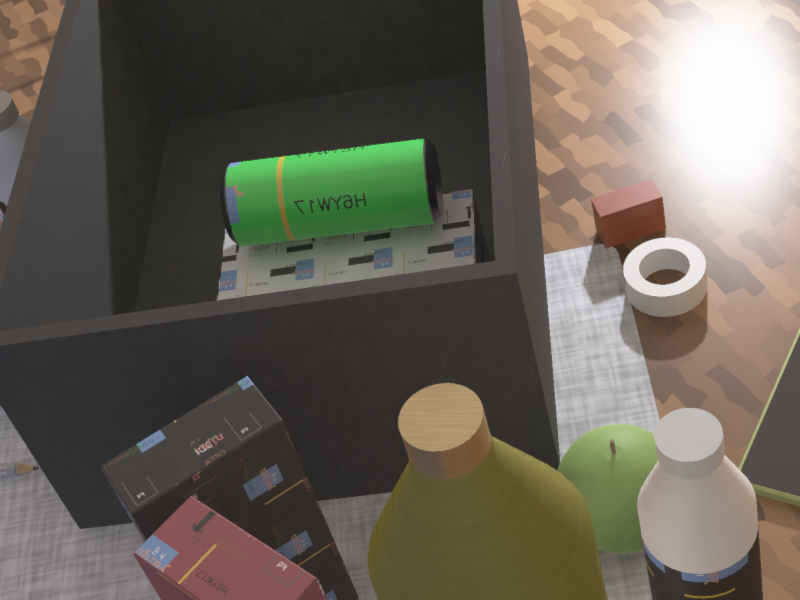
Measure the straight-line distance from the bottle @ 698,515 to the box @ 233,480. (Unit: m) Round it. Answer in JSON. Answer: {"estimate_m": 0.23}
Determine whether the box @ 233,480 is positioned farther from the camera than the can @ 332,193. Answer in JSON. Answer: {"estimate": false}
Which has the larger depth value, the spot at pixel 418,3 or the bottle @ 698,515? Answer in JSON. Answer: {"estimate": "spot at pixel 418,3"}
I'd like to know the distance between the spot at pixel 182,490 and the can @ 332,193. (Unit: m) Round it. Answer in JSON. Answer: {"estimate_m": 0.26}
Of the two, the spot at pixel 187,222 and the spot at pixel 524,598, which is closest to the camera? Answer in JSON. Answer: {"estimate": "spot at pixel 524,598"}
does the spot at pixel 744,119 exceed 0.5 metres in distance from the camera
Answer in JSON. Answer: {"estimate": true}
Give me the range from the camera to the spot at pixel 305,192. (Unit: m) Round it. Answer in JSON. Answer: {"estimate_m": 0.90}
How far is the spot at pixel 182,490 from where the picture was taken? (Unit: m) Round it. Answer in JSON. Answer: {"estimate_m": 0.71}
